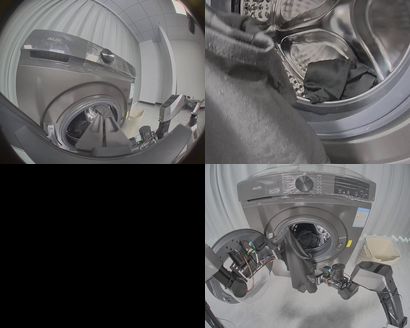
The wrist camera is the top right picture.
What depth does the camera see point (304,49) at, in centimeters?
49.0 cm
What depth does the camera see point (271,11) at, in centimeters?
47.0 cm
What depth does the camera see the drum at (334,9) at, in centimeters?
37.7 cm
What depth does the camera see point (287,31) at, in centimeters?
48.9 cm
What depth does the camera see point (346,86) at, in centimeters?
28.7 cm
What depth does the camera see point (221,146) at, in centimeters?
7.1 cm
